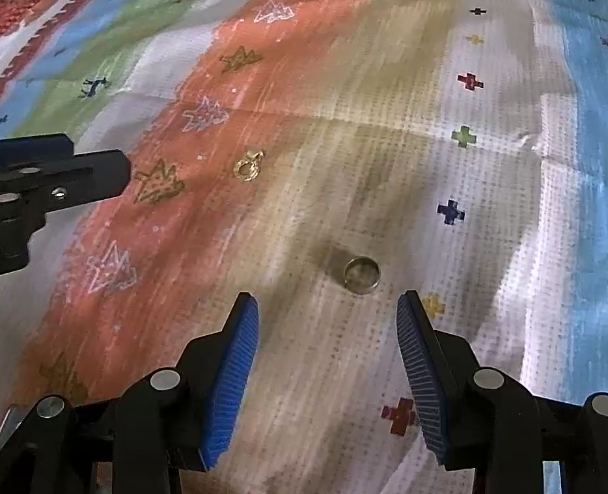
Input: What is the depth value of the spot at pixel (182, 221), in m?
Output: 0.251 m
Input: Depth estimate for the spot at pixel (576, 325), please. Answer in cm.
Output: 18.2 cm
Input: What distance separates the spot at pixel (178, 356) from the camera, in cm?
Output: 21.0 cm
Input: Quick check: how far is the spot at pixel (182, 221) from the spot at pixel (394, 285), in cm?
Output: 13.8 cm
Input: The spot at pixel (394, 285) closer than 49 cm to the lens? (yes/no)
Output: yes
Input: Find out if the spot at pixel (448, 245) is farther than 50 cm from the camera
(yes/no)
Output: no
